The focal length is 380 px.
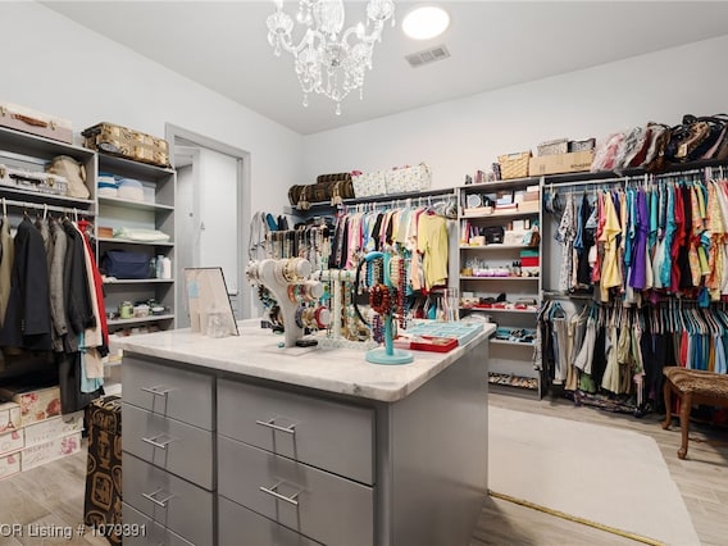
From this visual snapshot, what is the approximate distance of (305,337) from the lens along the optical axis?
1484mm

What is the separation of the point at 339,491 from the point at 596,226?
3207mm

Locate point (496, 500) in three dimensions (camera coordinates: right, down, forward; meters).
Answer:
(0.71, 1.22, 2.04)

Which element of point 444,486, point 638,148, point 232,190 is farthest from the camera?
point 232,190

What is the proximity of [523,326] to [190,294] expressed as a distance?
3357 mm

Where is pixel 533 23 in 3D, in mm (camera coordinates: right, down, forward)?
(1317, -1936, 2950)

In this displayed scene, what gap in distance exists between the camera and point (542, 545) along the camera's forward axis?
1696 mm

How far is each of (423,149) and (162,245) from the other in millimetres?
3008

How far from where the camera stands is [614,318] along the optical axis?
329 cm

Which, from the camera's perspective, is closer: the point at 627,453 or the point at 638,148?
the point at 627,453

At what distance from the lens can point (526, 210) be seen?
11.9 ft

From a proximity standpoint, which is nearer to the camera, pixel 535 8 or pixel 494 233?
pixel 535 8

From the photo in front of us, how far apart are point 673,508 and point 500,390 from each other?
6.29 ft

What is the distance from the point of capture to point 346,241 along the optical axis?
4376mm

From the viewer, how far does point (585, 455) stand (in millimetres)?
2521

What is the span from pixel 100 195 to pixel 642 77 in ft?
15.4

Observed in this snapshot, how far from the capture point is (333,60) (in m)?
2.39

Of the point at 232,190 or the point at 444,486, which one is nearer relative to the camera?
the point at 444,486

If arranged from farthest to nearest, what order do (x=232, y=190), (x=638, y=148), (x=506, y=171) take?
(x=232, y=190) → (x=506, y=171) → (x=638, y=148)

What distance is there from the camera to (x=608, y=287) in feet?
10.5

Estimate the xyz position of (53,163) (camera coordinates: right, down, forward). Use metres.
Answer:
(-2.24, -0.79, 2.69)

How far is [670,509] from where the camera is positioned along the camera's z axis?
6.37 feet

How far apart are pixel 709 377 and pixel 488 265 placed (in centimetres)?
197
